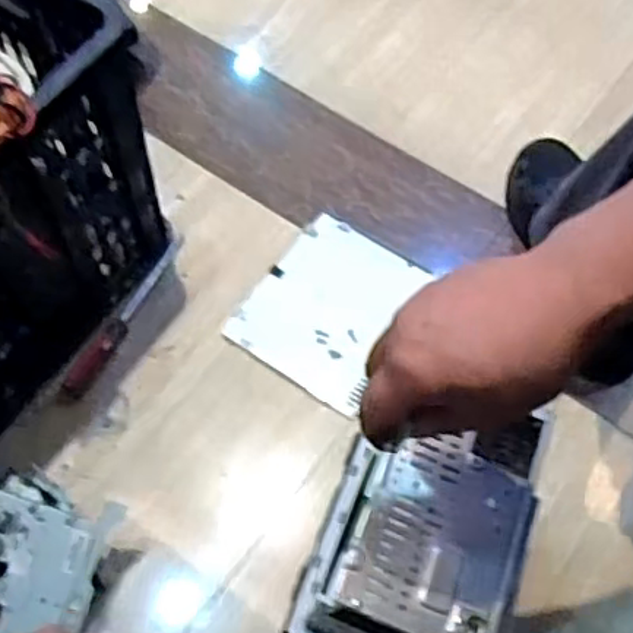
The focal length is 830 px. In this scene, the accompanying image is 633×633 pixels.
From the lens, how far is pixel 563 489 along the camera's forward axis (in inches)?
29.13

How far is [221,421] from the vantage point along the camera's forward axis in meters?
0.773

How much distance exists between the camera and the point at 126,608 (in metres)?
0.683

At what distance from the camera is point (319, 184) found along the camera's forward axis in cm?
91.7

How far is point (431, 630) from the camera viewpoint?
1.641 feet

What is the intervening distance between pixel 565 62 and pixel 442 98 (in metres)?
0.170

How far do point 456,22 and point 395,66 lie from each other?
12.0 centimetres

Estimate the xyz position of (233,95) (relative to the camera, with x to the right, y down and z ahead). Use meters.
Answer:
(-0.095, -0.253, 0.959)

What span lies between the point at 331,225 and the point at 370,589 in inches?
18.05

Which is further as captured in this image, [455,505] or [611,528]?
[611,528]

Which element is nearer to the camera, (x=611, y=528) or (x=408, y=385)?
(x=408, y=385)

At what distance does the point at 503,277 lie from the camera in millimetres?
380

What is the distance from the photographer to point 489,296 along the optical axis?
1.239 feet

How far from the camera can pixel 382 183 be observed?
0.911 meters

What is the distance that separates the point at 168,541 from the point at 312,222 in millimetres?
362

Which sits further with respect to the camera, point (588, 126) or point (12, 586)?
point (588, 126)

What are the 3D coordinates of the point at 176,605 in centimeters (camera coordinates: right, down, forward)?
(-11.8, 24.3, 68.8)

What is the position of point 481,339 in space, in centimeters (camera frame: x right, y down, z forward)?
(7.4, 1.1, 36.8)

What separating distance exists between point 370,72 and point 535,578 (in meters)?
0.598

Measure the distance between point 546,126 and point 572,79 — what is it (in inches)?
3.46

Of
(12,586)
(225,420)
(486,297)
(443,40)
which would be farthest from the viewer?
(443,40)

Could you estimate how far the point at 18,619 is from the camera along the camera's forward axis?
0.645m

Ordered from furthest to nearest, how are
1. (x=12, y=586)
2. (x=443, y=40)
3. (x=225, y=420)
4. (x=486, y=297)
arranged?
(x=443, y=40) → (x=225, y=420) → (x=12, y=586) → (x=486, y=297)
